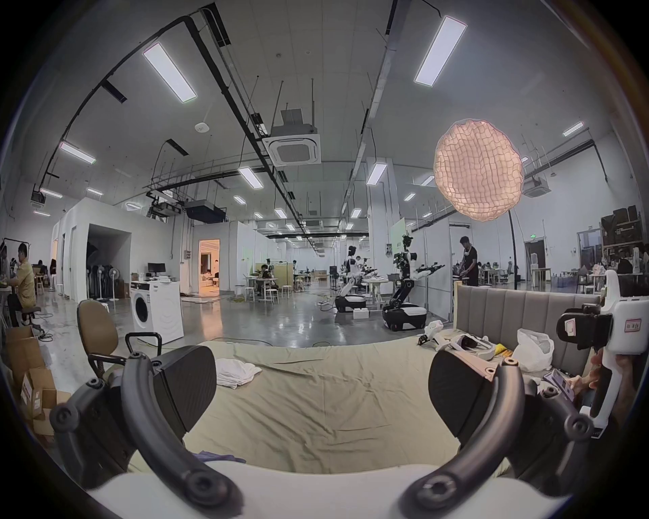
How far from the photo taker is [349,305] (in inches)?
164.21

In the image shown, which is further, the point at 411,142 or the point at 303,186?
the point at 303,186

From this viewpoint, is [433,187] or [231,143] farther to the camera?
[433,187]

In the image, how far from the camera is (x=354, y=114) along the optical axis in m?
4.142

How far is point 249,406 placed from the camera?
548 millimetres

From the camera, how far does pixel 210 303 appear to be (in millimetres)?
5180

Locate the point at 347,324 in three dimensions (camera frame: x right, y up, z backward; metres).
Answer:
(0.428, -1.184, -3.406)

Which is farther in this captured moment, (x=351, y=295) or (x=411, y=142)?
(x=411, y=142)

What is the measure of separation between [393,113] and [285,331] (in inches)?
227.81

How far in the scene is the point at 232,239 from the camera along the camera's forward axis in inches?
270.91

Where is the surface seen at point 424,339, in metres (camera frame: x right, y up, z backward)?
(0.660, -0.526, -1.089)

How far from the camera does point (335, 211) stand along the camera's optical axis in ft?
27.787

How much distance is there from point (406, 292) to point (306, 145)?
3.115m

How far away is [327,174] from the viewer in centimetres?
734.6

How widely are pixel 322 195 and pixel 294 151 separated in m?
5.168

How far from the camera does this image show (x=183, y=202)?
576.8cm

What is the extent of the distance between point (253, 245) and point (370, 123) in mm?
6169

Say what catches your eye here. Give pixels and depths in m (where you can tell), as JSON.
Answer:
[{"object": "crumpled white garment", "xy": [237, 371], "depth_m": 0.759}, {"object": "olive bed sheet", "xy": [334, 403], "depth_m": 0.594}, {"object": "brown office chair", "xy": [98, 334]}]
